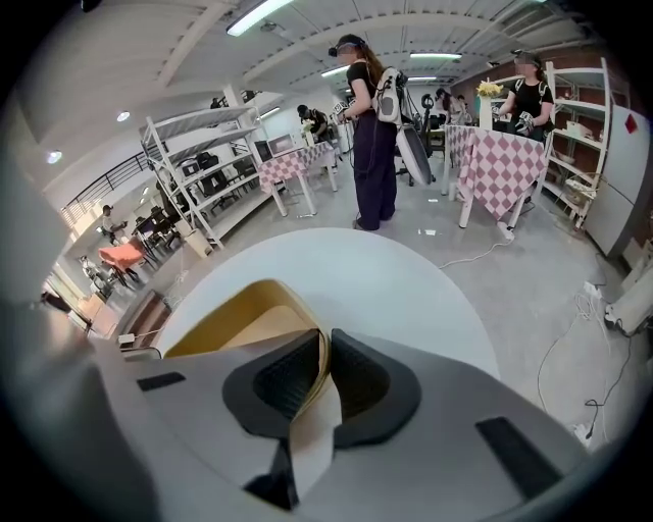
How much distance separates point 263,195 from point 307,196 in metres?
1.445

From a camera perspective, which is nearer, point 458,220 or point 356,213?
point 458,220

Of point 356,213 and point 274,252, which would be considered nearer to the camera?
point 274,252

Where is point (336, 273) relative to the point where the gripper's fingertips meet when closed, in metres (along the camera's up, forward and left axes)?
(0.031, 0.105, -0.014)

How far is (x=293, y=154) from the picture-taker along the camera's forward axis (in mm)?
1383

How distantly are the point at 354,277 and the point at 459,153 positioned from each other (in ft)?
4.648

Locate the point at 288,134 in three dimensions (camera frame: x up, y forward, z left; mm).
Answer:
(1463, 1503, 503)

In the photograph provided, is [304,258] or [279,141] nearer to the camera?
[304,258]

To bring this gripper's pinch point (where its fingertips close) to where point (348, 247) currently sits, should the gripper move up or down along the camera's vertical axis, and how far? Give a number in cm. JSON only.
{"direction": "up", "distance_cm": 7.0}

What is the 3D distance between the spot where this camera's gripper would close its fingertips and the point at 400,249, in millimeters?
157

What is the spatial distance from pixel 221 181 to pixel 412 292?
3.511 meters

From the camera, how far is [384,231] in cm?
129.3

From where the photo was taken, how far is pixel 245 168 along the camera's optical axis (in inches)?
121.16

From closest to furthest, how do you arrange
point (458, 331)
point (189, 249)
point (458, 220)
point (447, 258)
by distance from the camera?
point (458, 331)
point (447, 258)
point (458, 220)
point (189, 249)

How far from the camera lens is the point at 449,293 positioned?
5.54 inches

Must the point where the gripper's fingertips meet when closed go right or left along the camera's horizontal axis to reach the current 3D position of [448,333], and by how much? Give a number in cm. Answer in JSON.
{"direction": "right", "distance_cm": 11.7}

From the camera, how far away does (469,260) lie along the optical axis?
0.852m

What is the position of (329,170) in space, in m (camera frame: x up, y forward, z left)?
(1.274, 2.083, 0.026)

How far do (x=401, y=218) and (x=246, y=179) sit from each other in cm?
242.7

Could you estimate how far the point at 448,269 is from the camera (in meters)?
0.863

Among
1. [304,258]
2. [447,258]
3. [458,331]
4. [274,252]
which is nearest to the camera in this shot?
[458,331]

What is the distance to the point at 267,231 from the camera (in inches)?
74.01

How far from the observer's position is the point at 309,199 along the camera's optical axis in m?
1.727

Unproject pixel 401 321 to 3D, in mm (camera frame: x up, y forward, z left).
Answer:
(-64, 140, -71)

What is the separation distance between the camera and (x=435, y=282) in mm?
155

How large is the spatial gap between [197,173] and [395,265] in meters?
2.465

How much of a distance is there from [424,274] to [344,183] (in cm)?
273.4
